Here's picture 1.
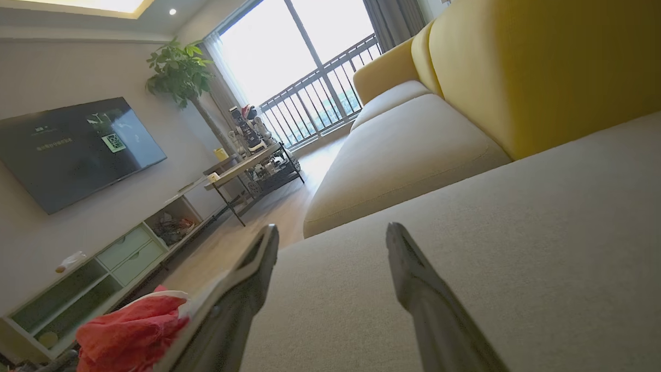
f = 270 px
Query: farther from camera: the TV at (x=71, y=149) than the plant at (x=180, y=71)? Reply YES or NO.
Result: NO
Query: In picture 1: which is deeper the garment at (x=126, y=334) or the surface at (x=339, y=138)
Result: the surface at (x=339, y=138)
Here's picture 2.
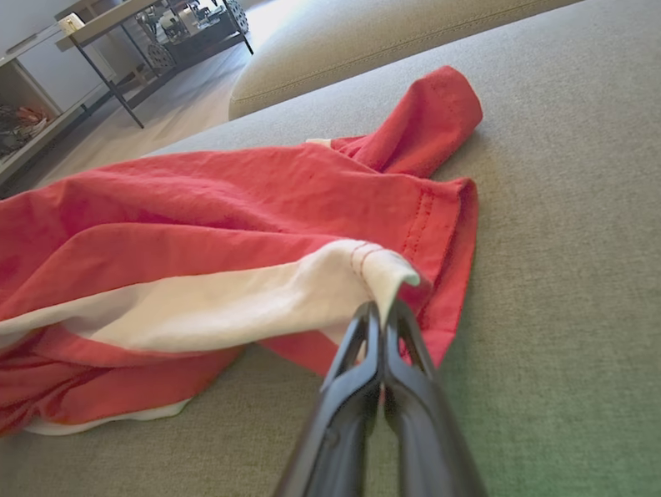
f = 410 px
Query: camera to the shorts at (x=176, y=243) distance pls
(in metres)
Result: ~0.18 m
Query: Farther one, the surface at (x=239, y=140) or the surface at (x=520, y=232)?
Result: the surface at (x=239, y=140)
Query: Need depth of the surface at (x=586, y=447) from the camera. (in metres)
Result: ~0.11 m
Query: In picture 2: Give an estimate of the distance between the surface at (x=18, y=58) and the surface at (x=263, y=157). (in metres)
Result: ~2.74 m
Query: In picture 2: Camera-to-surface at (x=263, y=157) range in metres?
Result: ~0.21 m
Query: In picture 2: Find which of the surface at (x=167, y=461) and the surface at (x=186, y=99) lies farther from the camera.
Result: the surface at (x=186, y=99)
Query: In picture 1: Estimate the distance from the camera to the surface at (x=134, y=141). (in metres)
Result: ~2.68 m
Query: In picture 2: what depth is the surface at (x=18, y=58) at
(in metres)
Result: ~2.28 m
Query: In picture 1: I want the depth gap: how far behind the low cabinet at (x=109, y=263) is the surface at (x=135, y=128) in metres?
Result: ~0.88 m
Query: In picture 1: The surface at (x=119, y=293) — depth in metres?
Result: ~1.84 m
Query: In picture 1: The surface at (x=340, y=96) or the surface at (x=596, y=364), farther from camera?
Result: the surface at (x=340, y=96)
